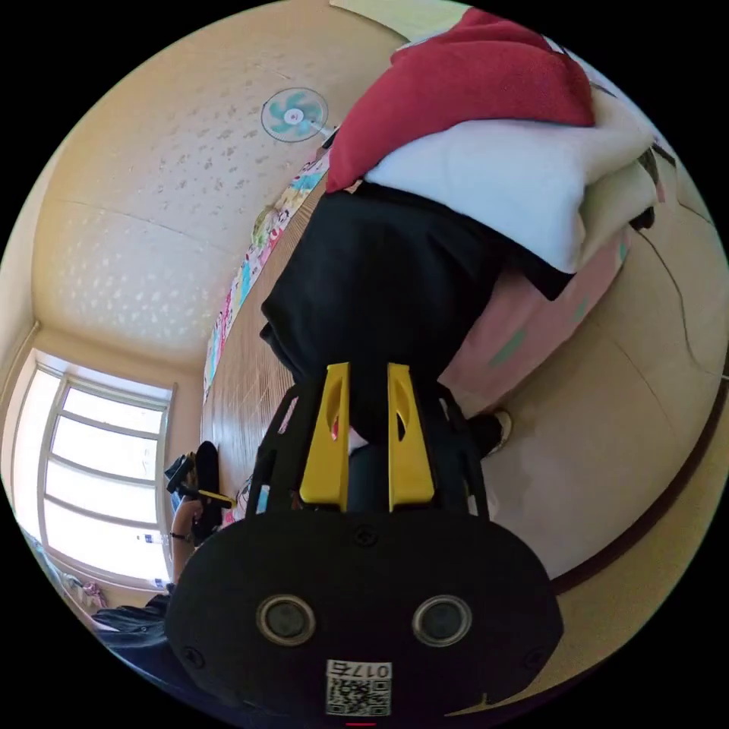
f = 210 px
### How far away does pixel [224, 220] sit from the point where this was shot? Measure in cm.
Approximately 114.1 centimetres.

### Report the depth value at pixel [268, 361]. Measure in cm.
The depth is 53.1 centimetres.

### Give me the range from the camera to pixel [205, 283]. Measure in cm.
141.2 centimetres or so.

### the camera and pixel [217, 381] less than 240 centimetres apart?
yes

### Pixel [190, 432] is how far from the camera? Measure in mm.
Its depth is about 1535 millimetres.

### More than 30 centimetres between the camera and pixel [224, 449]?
yes

